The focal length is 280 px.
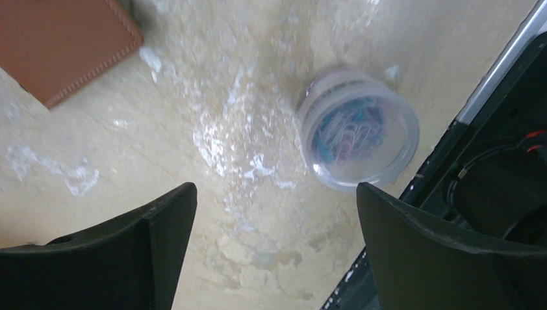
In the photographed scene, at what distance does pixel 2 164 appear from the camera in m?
0.202

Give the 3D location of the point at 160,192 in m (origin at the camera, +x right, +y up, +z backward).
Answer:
(-0.088, -0.029, -0.220)

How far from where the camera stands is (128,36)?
14.7cm

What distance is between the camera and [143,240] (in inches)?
3.64

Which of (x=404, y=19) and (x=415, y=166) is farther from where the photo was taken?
(x=415, y=166)

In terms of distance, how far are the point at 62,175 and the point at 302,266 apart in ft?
0.709

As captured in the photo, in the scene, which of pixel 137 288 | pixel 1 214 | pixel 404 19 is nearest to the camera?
pixel 137 288

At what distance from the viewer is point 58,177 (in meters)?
0.209

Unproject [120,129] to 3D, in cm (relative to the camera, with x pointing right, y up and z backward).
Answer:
(-10.3, 1.7, -19.2)

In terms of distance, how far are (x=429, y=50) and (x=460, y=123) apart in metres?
0.062

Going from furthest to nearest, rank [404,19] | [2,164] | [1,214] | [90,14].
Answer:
[1,214] → [2,164] → [404,19] → [90,14]

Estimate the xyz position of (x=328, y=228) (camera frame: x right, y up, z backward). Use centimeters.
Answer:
(4.9, -6.5, -24.7)

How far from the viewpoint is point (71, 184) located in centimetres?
21.3

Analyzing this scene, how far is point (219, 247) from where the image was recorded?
0.254 meters

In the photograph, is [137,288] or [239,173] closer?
[137,288]

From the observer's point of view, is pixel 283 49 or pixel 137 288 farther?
pixel 283 49

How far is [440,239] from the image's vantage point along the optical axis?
0.246 feet

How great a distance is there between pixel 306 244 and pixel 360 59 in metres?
0.164

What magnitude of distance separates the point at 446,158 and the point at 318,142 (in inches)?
5.05

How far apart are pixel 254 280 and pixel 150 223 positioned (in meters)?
0.211

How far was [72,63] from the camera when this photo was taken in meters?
0.153

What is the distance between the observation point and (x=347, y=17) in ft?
0.534
